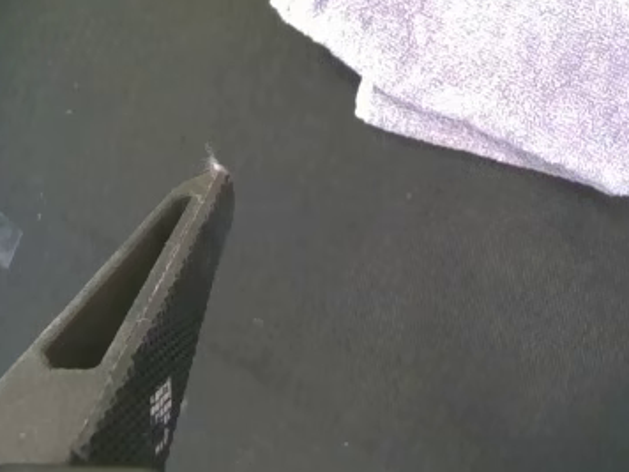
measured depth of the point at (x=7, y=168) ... 337 mm
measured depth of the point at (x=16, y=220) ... 339 mm
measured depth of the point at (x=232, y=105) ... 302 mm
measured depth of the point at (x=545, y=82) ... 219 mm
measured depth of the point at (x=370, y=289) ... 292 mm
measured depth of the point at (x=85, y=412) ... 78 mm
